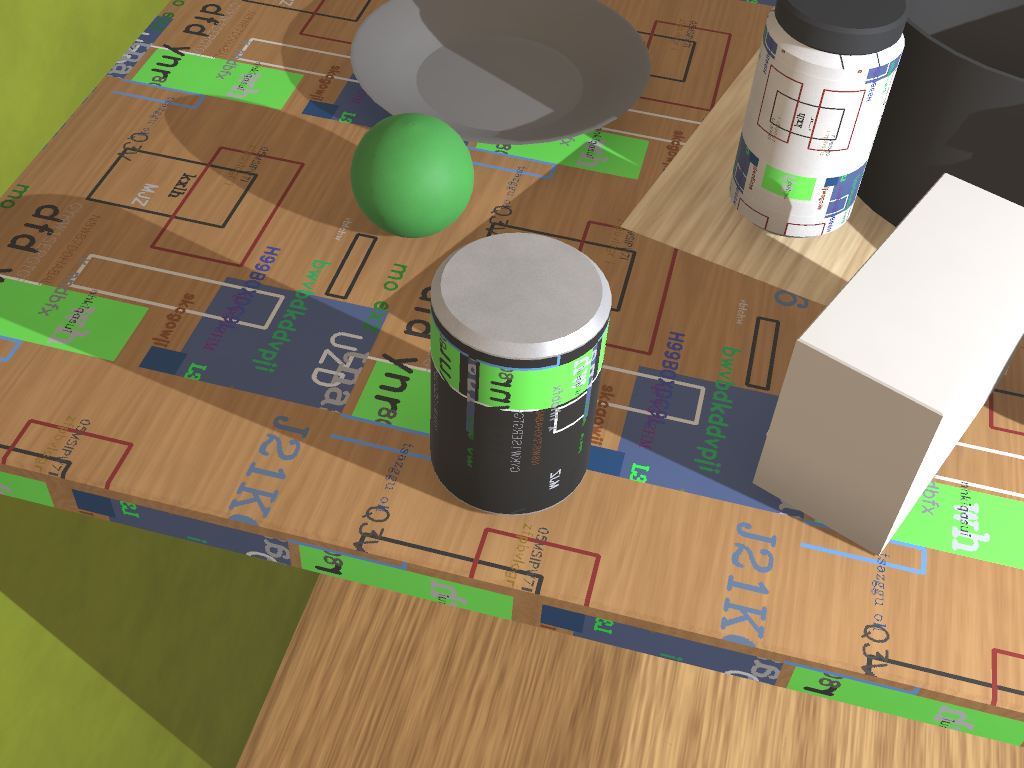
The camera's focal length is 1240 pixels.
Operator: What depth would a depth sensor at the camera report for the can at x=515, y=370? (Unit: cm) Tell me briefly.
Robot: Roughly 48.9cm.
Operator: How far does the camera sit from the plate at x=502, y=65? (Unit: cm) Tell me briefly.
Robot: The plate at x=502, y=65 sits about 80.1cm away.
Operator: Work out how far pixel x=873, y=299 is from the camera's viewpoint. (Unit: cm) Tell me briefly.
Robot: Roughly 52.9cm from the viewpoint.
Operator: What's the depth of pixel x=850, y=160 in this frame? (Unit: cm) Tell me briefly.
Robot: It's about 66.3cm away.
Operator: between the jar at x=815, y=111 and the box at x=899, y=364 which is further from camera
Tell me briefly.
Robot: That's the jar.
